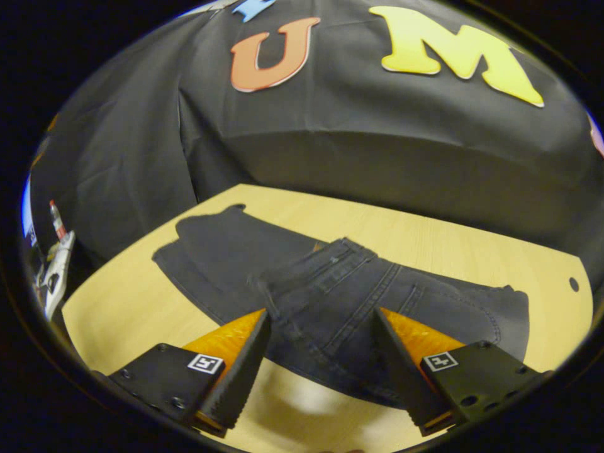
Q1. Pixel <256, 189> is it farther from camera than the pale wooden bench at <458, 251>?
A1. yes

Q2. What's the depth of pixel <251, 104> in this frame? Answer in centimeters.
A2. 45.2 cm

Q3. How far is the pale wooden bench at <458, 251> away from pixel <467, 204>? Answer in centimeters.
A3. 14.8 cm

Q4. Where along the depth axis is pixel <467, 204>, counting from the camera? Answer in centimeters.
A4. 34.4 cm

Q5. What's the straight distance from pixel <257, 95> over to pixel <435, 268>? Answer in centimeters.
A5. 61.1 cm

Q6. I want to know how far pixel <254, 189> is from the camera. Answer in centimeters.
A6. 62.3 cm

